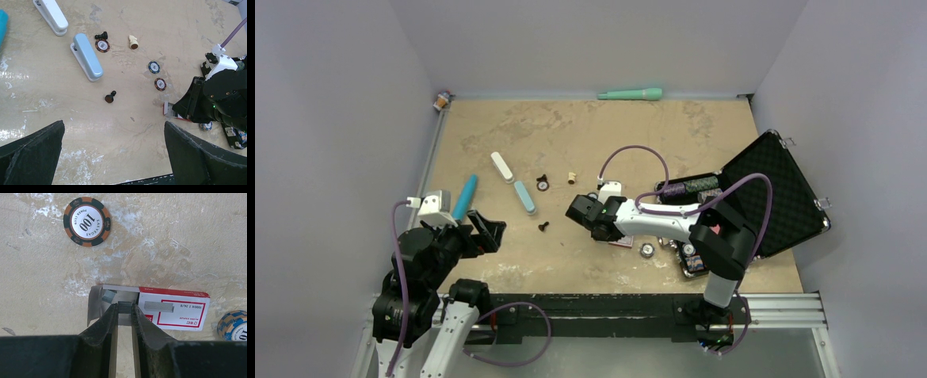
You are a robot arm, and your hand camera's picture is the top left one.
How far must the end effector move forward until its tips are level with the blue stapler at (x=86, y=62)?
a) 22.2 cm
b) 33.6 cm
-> a)
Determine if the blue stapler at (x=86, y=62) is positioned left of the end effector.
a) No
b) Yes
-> b)
